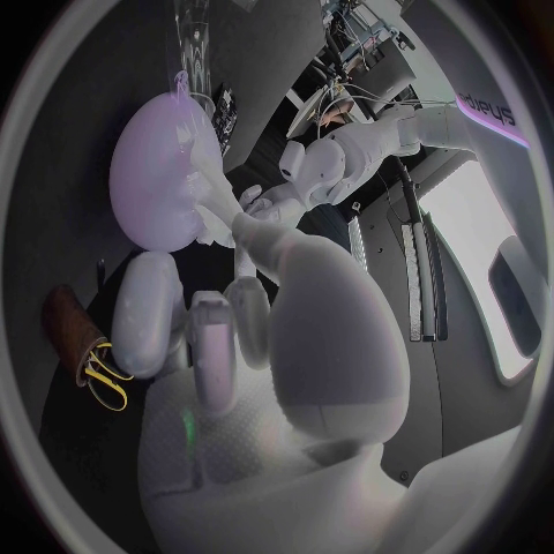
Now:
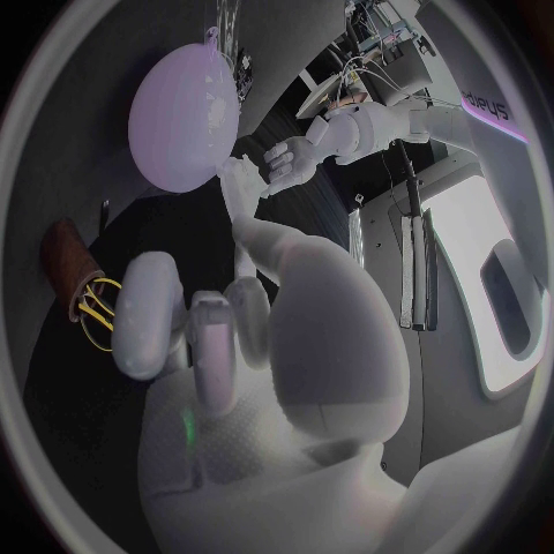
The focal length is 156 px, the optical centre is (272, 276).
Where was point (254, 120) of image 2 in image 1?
[244, 150]
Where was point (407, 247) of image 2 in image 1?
[411, 255]
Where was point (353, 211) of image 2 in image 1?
[352, 220]
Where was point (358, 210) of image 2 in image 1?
[356, 218]
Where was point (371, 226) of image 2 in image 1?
[371, 232]
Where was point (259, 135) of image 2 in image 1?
[252, 162]
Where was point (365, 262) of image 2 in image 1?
[368, 269]
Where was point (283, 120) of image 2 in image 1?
[275, 142]
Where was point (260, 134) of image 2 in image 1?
[253, 160]
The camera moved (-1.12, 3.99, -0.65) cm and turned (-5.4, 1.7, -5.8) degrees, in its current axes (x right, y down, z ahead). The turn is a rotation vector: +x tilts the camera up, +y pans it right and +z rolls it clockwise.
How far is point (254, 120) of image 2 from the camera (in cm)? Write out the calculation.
Match in image 1: (244, 150)
Lens distortion: too large to triangulate
Depth: about 53.8 cm
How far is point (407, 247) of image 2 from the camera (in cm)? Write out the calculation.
Match in image 1: (411, 255)
Lens distortion: too large to triangulate
Depth: about 45.9 cm
